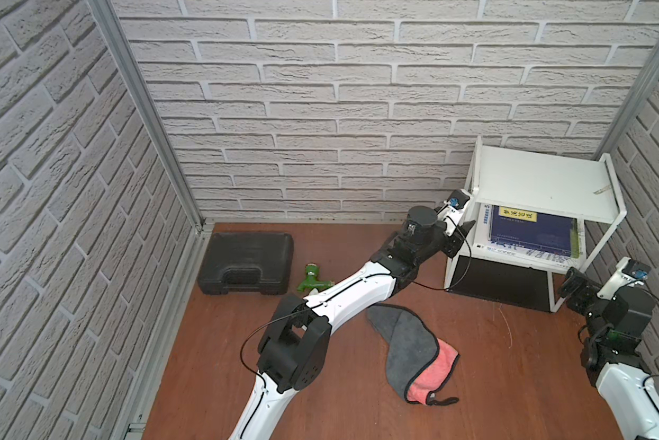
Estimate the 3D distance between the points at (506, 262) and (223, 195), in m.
0.85
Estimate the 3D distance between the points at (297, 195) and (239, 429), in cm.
73.3
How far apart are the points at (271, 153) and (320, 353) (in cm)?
69.2
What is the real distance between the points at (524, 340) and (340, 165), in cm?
68.6
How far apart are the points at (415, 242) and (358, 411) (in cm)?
41.2
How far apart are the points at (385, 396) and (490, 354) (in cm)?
28.3
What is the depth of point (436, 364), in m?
0.93
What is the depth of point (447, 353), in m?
0.94
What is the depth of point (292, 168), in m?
1.11
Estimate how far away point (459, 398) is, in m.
0.88
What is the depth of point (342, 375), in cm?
91.6
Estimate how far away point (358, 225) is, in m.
1.25
